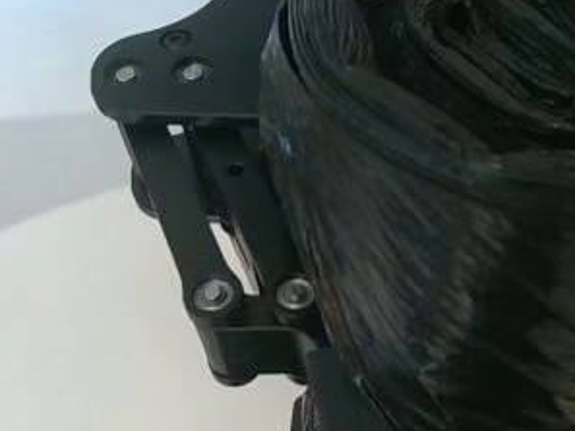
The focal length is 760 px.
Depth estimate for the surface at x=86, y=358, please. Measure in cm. 40.3
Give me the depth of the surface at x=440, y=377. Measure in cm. 8.5
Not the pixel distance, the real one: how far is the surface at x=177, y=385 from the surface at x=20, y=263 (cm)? 14.3
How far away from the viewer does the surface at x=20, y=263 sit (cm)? 46.6
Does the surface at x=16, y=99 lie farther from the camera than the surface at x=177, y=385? yes
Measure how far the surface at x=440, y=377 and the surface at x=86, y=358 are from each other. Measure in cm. 34.5
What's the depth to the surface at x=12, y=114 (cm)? 59.3
